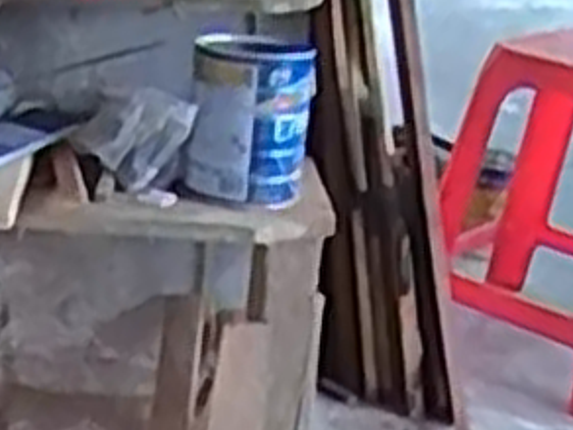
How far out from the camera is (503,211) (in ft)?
7.128

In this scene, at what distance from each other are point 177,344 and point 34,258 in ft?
0.741

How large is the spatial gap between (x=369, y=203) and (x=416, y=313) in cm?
17.2

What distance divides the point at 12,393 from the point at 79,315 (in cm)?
13.8

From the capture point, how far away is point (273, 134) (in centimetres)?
138.0

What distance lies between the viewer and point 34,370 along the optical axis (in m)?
1.780

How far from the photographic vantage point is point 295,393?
1.548 metres

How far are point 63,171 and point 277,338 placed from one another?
33.6cm

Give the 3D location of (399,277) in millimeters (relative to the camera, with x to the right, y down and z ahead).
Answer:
(140, 78, 1671)

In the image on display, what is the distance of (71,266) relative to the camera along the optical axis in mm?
1779

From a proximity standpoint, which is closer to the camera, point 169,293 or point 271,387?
point 271,387

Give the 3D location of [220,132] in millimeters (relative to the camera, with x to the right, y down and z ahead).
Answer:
(-68, -85, 1388)

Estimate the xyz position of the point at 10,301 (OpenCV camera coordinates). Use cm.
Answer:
(-36.8, 11.5, 176.2)

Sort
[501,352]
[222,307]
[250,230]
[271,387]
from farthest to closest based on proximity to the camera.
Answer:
[501,352]
[222,307]
[271,387]
[250,230]

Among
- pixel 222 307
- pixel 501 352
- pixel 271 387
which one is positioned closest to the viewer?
pixel 271 387

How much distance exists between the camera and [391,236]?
1.664m

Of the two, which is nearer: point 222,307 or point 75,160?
point 75,160

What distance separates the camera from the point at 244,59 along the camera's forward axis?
141.7 centimetres

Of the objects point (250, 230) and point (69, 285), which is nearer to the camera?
point (250, 230)

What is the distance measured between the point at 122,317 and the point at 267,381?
0.984 ft

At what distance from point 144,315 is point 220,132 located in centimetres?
44.3

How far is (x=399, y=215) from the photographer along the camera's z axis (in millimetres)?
1701

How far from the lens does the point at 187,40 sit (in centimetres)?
145.0
